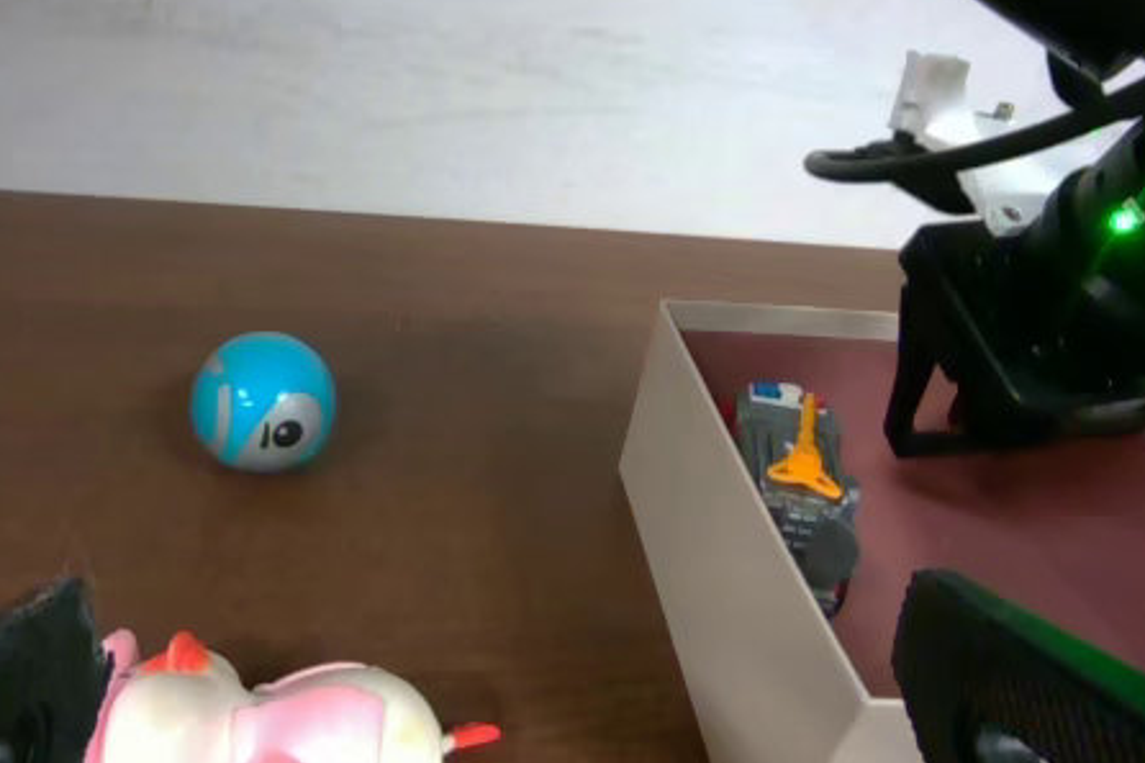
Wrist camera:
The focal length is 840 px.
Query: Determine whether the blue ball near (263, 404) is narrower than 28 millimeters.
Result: No.
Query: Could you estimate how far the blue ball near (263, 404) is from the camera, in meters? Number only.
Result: 0.330
